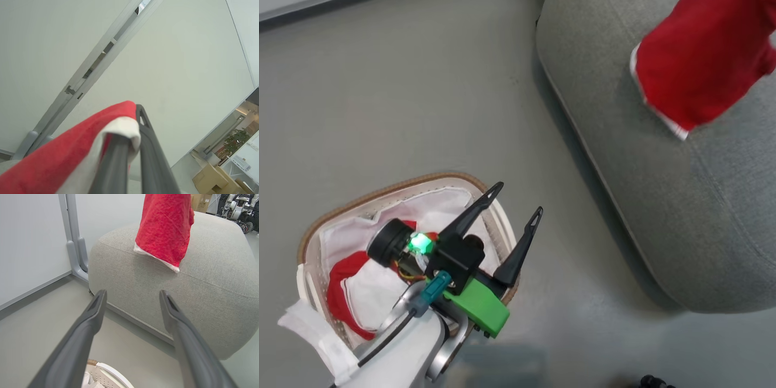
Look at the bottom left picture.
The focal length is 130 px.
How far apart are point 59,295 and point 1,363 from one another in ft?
1.114

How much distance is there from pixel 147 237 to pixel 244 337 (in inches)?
13.42

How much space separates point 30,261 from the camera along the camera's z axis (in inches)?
20.00

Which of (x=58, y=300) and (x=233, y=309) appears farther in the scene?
(x=58, y=300)

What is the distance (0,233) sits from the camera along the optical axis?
1.288ft

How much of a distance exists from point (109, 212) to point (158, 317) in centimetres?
69.1

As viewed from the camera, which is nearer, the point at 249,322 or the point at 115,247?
the point at 249,322

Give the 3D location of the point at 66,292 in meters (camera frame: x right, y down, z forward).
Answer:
(-0.328, 0.007, 0.680)

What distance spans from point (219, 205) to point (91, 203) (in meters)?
2.641

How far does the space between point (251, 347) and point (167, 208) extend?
2.228ft

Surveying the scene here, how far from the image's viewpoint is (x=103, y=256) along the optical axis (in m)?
0.419

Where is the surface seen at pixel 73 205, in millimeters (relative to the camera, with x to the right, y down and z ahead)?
(-250, -383, 566)

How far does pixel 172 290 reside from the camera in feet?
1.109

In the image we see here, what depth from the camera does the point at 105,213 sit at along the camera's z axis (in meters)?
0.736

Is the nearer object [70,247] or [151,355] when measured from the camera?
[151,355]

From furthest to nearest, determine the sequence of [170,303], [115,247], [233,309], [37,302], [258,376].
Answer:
[37,302] → [258,376] → [115,247] → [233,309] → [170,303]

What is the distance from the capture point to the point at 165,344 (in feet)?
1.718

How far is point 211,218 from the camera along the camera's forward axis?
29.28 inches

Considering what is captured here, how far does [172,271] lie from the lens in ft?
1.101

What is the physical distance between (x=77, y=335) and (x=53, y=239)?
624 millimetres

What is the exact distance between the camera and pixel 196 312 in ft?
1.079

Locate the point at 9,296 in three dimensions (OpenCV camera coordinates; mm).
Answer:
(-471, 21, 499)

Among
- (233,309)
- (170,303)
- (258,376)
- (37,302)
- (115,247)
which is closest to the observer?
(170,303)
